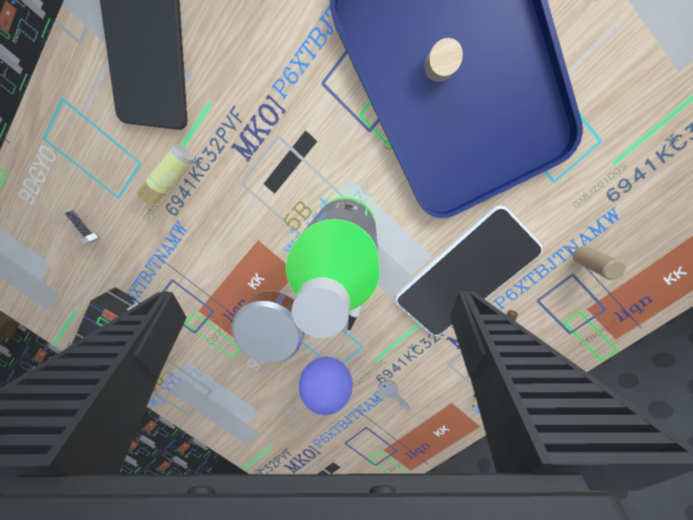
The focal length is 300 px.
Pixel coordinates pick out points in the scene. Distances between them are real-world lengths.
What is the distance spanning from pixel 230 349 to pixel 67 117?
12.44 inches

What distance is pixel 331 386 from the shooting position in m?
0.34

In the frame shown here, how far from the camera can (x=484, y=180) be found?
30.9 cm

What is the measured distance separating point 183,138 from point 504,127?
1.063 ft

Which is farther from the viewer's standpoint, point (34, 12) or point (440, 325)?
point (34, 12)

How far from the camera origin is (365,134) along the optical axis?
1.000 ft

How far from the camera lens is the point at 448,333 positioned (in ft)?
1.23

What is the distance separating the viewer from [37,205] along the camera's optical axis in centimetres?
35.6

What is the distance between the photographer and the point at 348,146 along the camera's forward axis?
31.0 centimetres

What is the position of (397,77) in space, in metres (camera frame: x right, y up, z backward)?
(0.048, 0.171, -0.283)

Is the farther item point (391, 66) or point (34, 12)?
point (34, 12)

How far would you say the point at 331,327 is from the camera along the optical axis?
0.530ft

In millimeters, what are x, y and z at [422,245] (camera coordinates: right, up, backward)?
(86, 16, -340)

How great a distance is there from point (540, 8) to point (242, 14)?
0.26 meters

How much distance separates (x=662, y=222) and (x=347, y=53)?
14.27 inches

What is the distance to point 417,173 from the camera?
0.31 meters

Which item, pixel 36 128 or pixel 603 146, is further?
pixel 36 128
